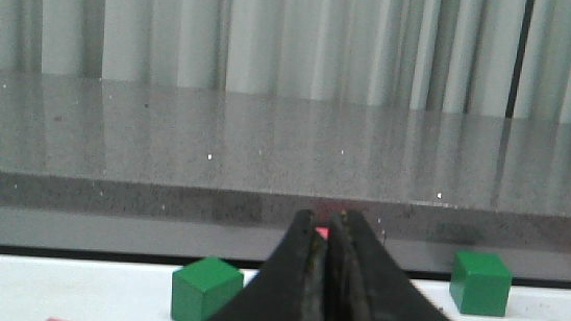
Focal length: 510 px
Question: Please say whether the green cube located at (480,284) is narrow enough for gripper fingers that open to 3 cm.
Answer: No.

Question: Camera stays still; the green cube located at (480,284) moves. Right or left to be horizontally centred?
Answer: Left.

